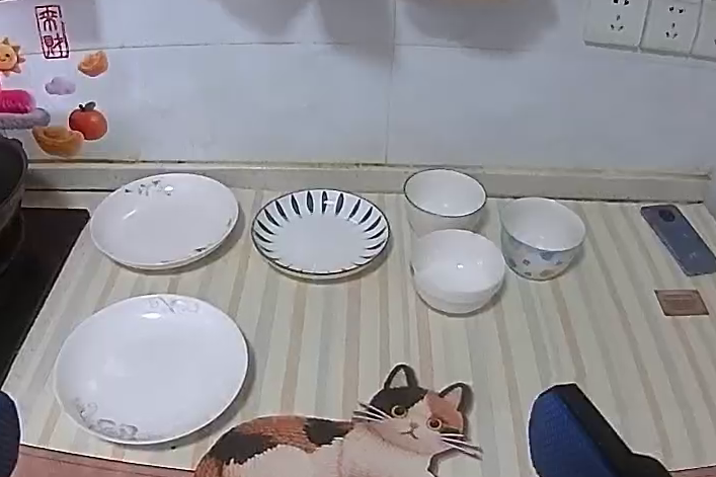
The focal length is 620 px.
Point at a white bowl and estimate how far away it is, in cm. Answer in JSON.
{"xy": [444, 201], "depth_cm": 83.8}
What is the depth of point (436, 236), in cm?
77.3
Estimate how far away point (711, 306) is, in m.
0.676
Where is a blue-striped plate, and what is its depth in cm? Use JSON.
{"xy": [320, 234], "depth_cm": 84.8}
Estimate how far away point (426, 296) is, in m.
0.713
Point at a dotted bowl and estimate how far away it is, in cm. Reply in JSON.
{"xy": [543, 236], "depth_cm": 77.6}
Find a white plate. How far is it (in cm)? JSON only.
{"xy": [150, 368], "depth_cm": 66.8}
